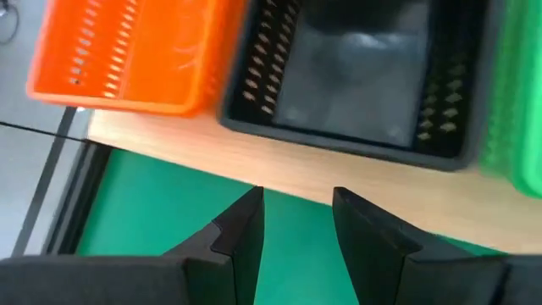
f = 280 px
Measured at the fingertips, my distance to the green basket @ (511, 160) is 9 cm.
The fingertips will meet the black basket @ (463, 20) after a gripper-frame move of 9 cm right, 7 cm up and 6 cm forward.
Along the tool axis, the orange basket @ (134, 55) sits beyond the tool tip by 13 cm.
To line the gripper up with the orange basket @ (134, 55) in its own frame, it must move 6 cm up.
To line the gripper up with the orange basket @ (134, 55), it needs to move 12 cm left.
